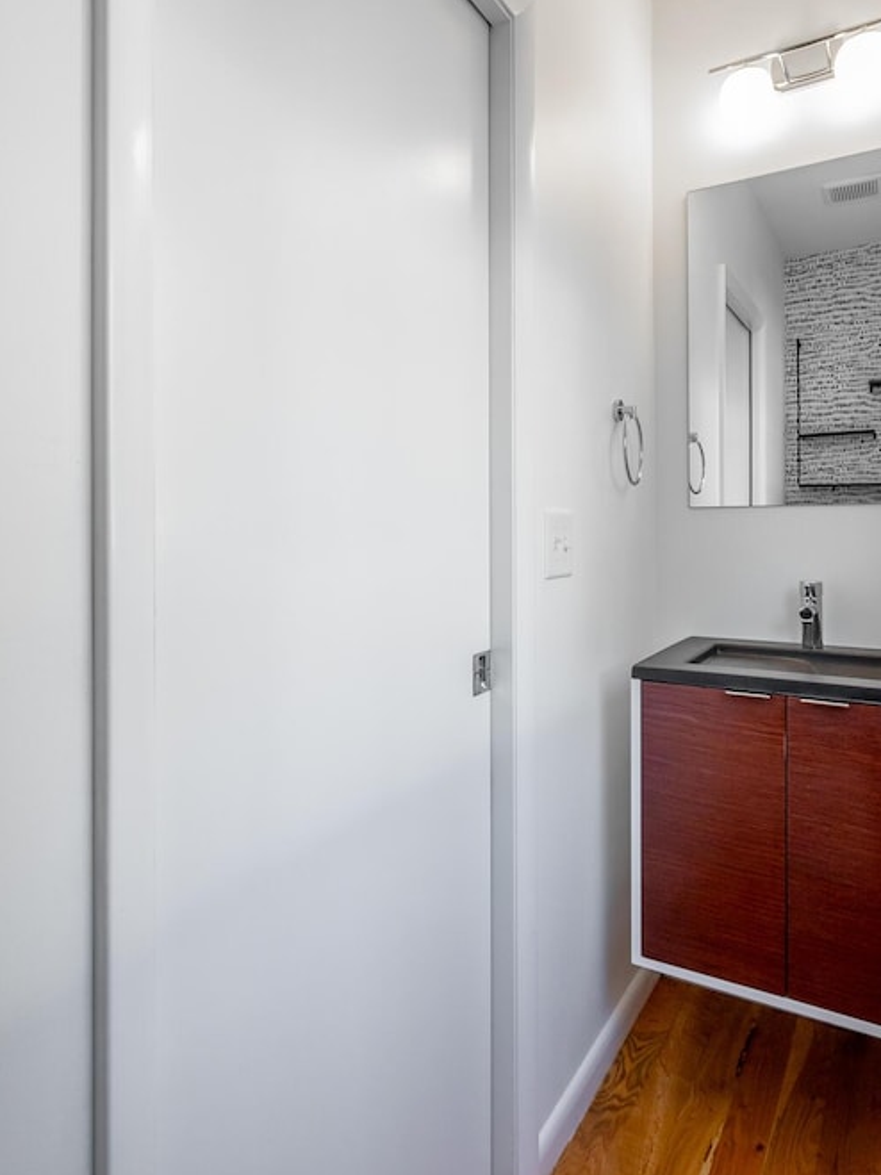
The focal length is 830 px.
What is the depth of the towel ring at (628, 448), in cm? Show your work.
Endpoints: (620, 399), (639, 486)
True size ≈ 21.3 cm
Size in the image = √((639 − 620)² + (486 − 399)²) = 89 px
Distance from the camera = focal length × true size ÷ size in the image = 830 × 21.3 ÷ 89 = 198.6 cm
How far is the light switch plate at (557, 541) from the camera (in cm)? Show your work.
Endpoints: (559, 511), (559, 579)
True size ≈ 13.2 cm
Size in the image = 579 − 511 = 68 px
Distance from the camera = focal length × true size ÷ size in the image = 830 × 13.2 ÷ 68 = 161.1 cm
